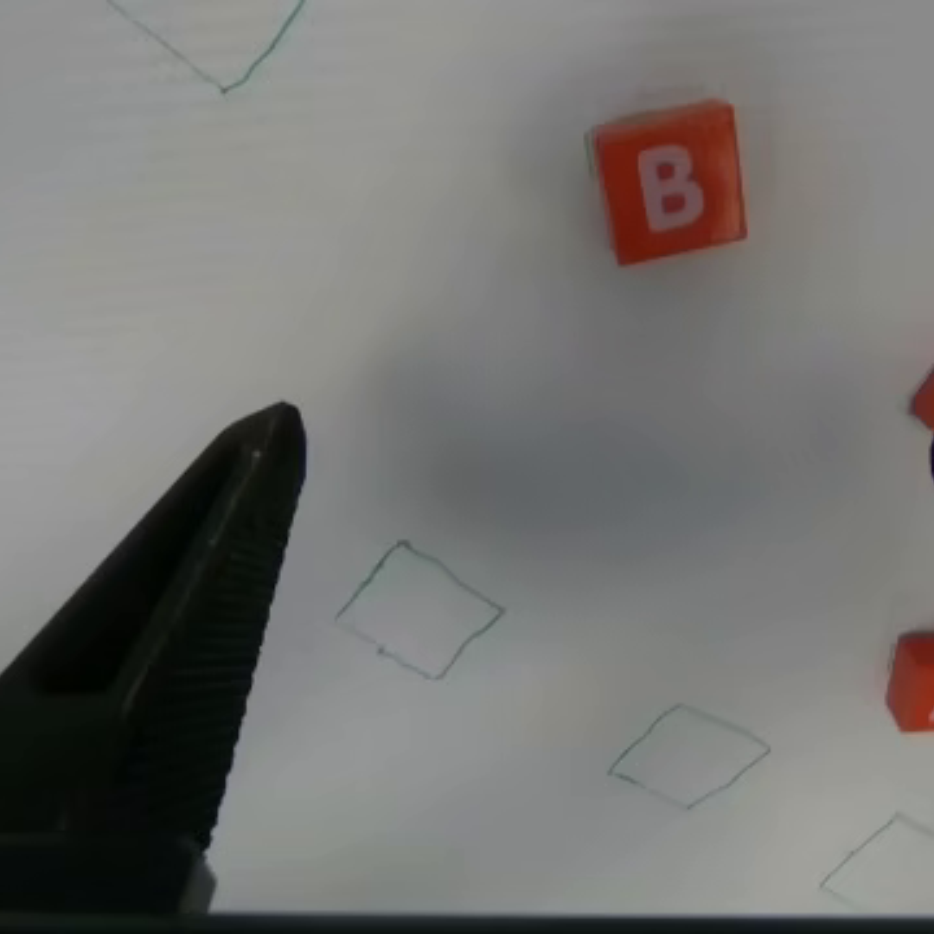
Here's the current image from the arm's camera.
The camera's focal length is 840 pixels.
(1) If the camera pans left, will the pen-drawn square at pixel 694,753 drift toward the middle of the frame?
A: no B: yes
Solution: A
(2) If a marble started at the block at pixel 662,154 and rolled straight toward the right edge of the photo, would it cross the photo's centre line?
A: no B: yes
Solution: A
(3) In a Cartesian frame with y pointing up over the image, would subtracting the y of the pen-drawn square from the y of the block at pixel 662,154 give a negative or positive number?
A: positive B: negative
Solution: A
